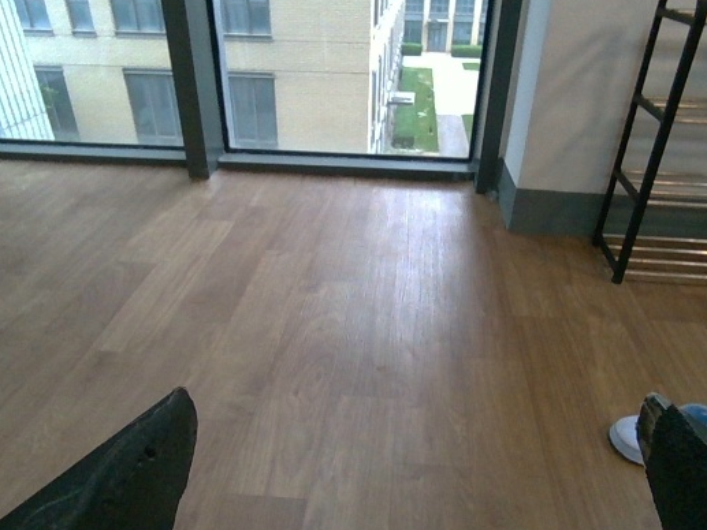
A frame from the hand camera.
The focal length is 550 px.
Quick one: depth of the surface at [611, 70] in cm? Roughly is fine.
107

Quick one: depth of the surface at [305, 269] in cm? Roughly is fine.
113

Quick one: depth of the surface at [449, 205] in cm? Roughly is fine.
142

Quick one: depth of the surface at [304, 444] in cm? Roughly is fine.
73

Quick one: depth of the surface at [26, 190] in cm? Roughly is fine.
152

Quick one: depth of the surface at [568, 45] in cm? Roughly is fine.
107

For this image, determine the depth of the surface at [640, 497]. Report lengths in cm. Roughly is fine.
65

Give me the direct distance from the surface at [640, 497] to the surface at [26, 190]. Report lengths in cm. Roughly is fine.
160

